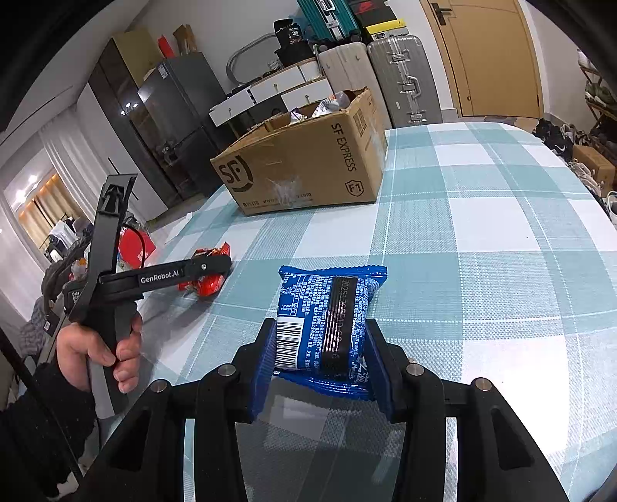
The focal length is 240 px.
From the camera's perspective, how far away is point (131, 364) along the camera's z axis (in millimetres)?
152

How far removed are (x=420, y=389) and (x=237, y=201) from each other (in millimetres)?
351

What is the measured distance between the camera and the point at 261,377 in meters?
0.076

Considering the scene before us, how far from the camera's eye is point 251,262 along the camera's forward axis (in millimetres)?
280

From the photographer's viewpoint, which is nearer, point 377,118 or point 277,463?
point 277,463

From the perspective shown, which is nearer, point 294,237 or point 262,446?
point 262,446

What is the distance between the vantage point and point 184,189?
8.358 ft

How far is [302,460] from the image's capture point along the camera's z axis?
0.116 metres

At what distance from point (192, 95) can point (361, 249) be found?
7.980ft

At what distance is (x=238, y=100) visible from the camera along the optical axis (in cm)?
153.7

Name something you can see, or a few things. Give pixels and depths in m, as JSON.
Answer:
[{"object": "blue snack packet", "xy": [328, 324], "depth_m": 0.110}]

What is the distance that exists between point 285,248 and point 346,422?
0.195 meters

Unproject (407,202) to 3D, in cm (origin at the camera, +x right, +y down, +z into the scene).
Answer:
(9.8, -7.2, 24.2)

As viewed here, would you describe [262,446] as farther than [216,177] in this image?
No

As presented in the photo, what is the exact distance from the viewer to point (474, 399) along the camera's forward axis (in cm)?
5.6

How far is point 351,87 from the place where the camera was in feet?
4.316

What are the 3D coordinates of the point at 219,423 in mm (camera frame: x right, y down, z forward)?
(-27, 42, 49)

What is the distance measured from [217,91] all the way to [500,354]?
9.159 feet
